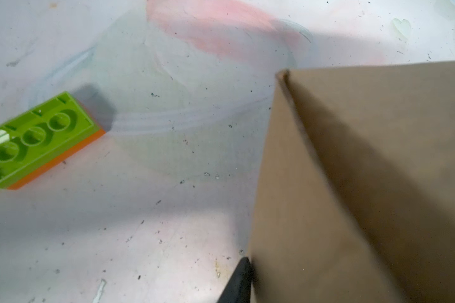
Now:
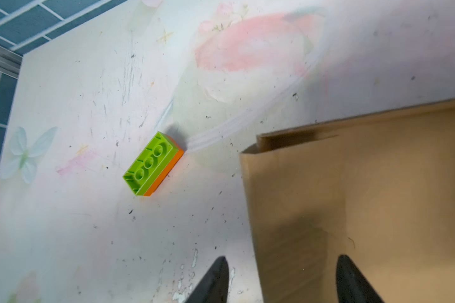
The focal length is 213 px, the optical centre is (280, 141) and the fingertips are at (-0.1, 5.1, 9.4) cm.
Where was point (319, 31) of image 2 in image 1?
[304, 53]
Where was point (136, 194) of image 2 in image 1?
out of view
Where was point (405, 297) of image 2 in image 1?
out of view
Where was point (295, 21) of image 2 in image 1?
[282, 31]
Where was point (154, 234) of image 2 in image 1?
[17, 254]
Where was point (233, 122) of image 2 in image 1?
[191, 114]
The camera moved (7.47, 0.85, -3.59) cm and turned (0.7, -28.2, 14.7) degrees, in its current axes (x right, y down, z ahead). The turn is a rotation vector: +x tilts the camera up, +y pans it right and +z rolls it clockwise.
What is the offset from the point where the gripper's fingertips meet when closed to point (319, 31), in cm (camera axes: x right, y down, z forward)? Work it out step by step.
Same point in image 1: (304, 53)
Lens distortion: small
Without the rotation = (304, 53) rotated by (-0.7, 28.2, -14.7) degrees = (395, 23)
Parallax in x = 395 - 319 = 76 px
Pixels from centre = 395 - 280 = 115 px
Depth = (focal length * move right - pixels from centre * move ahead) / parallax = (213 * 7.47 - 115 * (-3.59)) / 76 = (1591.11 - (-412.85)) / 76 = 2003.96 / 76 = 26.4 cm
Right of the camera ≈ 4.9 cm
Down from the camera ≈ -12.9 cm
Offset = (right, down, depth) - fingertips = (4.9, -12.9, 26.4) - (-0.1, 5.1, 9.4) = (5.0, -18.0, 17.0) cm
Between the fingers? no
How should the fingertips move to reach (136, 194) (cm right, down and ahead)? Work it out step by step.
Same point in image 1: out of view, so can't triangulate
Depth by eye ≈ 23.7 cm
Right of the camera ≈ -16.0 cm
Down from the camera ≈ 5.3 cm
Offset = (right, down, depth) - fingertips = (-16.0, 5.3, 23.7) - (-0.1, 5.1, 9.4) = (-15.9, 0.2, 14.3) cm
Between the fingers? no
